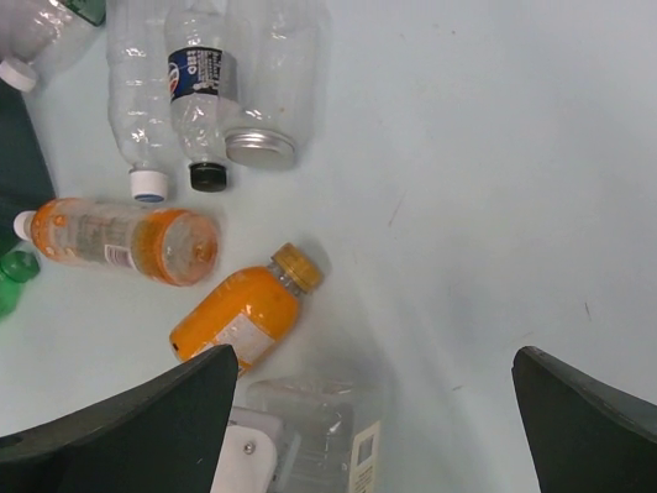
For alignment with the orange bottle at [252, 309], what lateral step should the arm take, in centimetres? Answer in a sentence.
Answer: The left-right offset of the orange bottle at [252, 309] with respect to the end effector is 8.8 centimetres to the left.
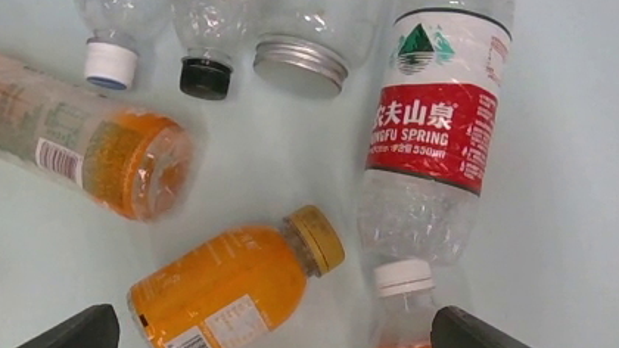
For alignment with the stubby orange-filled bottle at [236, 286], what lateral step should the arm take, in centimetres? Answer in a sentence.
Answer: The left-right offset of the stubby orange-filled bottle at [236, 286] with respect to the end effector is 2.0 centimetres to the left.
